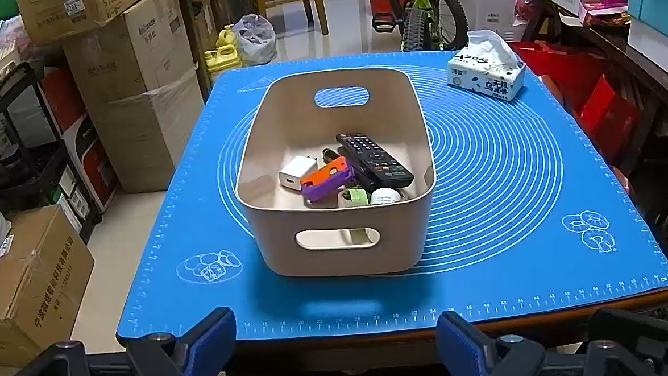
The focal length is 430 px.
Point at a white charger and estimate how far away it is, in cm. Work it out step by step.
Pixel: (297, 172)
Opposite edges: (285, 187), (307, 156)
Apparent span = √((307 - 285)² + (187 - 156)²) = 38 px
Real span ≈ 5.5 cm
Distance from the camera = focal length × real span / apparent span = 430 × 5.5 / 38 = 62.2 cm
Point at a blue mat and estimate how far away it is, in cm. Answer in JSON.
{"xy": [509, 185], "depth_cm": 56.1}
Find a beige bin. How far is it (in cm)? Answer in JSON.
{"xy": [281, 242], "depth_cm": 42.6}
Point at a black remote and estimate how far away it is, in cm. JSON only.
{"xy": [375, 160], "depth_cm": 56.4}
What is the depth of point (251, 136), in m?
0.493
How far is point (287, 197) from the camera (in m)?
0.577
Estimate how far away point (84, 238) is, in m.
1.207
